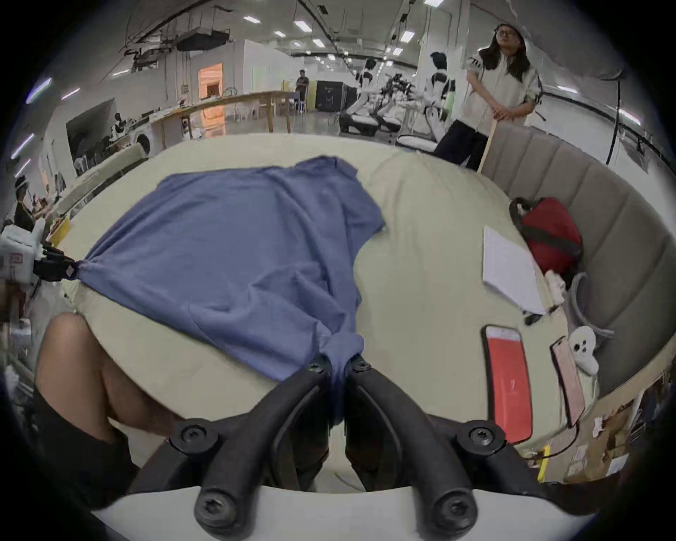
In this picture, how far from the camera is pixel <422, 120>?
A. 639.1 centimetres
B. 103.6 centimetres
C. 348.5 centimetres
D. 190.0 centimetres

C

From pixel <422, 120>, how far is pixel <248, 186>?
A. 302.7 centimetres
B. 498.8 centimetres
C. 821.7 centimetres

B

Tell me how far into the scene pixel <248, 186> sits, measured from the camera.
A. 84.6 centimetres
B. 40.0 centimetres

B

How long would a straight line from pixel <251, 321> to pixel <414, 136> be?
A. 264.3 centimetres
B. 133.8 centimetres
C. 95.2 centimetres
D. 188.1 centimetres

A

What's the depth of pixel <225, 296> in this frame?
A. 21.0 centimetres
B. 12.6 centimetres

A

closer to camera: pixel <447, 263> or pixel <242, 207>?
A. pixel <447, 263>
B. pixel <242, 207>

A

